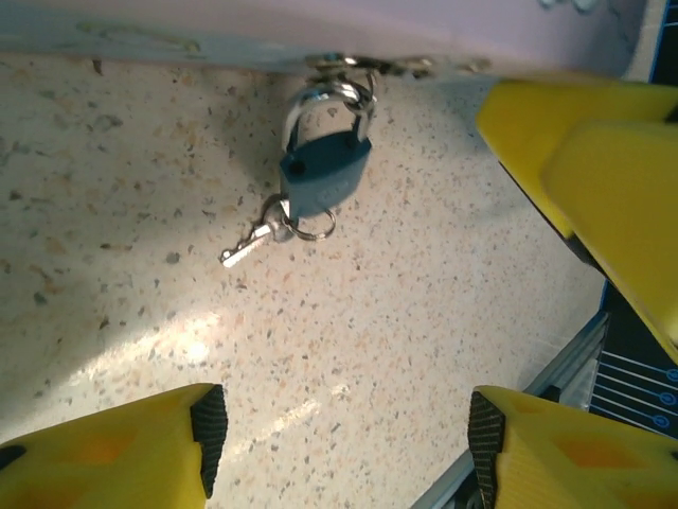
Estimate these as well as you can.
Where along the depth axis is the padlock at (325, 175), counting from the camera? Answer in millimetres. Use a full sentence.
From the lens, the padlock at (325, 175) is about 108 mm away.
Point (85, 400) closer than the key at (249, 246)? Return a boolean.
true
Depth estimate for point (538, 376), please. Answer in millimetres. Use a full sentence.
The distance between the lens and point (538, 376) is 391 mm.
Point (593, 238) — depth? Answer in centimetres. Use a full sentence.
Point (593, 238) sits 7.7 cm from the camera.
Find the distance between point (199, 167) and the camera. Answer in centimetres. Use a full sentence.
Along the camera's viewing axis, point (199, 167) is 11.0 cm out.
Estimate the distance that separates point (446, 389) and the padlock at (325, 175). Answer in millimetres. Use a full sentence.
distance from point (446, 389) to the padlock at (325, 175) is roughly 190 mm
